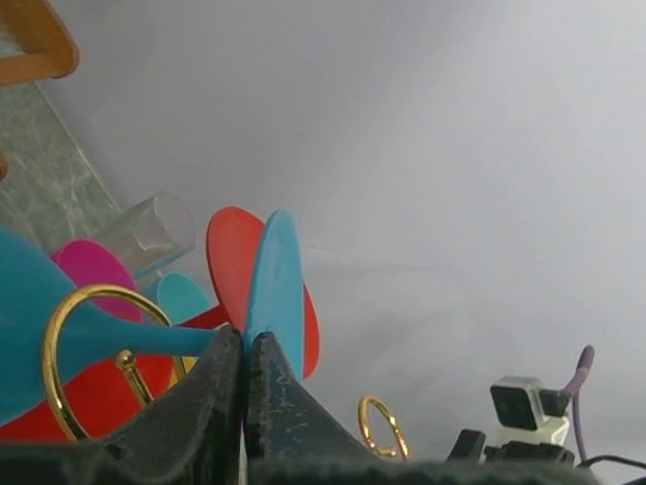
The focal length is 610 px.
- point (363,346) depth value: 0.847 metres
- point (148,16) depth value: 0.736 metres
- point (407,248) depth value: 0.786 metres
